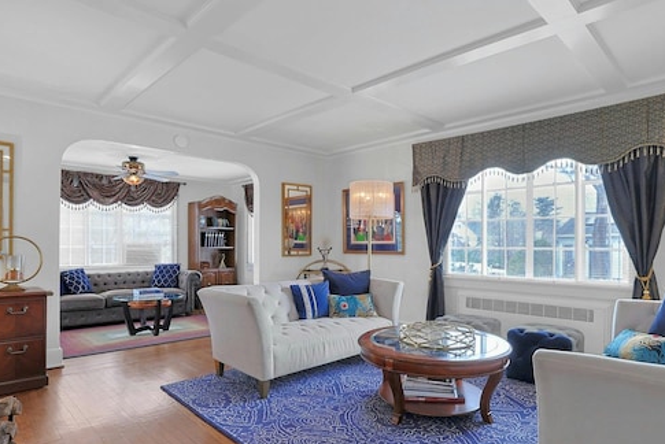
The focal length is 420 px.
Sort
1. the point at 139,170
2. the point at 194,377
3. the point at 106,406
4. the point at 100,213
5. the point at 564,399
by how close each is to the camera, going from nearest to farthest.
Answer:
the point at 564,399
the point at 106,406
the point at 194,377
the point at 139,170
the point at 100,213

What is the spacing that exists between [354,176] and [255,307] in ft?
11.4

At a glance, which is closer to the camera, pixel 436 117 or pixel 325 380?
pixel 325 380

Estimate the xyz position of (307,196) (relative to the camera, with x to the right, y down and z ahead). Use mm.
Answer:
(-372, -367, 6316)

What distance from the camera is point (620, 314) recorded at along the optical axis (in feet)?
9.66

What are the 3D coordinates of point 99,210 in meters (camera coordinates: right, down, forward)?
(-4.18, -0.19, 7.52)

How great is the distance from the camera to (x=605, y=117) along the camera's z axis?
3.92m

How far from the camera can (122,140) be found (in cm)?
454

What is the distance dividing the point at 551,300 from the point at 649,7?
2.65 meters

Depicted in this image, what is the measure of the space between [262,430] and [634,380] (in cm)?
207

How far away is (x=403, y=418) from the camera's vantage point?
275cm

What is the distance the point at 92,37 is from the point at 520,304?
443 cm

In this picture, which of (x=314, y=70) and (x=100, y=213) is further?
(x=100, y=213)

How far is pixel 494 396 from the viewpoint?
3126 millimetres

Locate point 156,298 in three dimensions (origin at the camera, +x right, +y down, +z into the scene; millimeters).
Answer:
(-2303, 1009, 5421)

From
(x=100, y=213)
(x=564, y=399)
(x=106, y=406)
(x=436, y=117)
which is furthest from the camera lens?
(x=100, y=213)

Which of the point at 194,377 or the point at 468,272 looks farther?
the point at 468,272

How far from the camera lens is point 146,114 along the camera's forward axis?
14.9 ft

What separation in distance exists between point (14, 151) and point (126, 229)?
13.4 feet

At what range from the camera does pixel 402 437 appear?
2.48 metres

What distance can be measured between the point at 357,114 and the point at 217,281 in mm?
4932

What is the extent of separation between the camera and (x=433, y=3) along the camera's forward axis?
2484 mm

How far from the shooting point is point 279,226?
5.96m
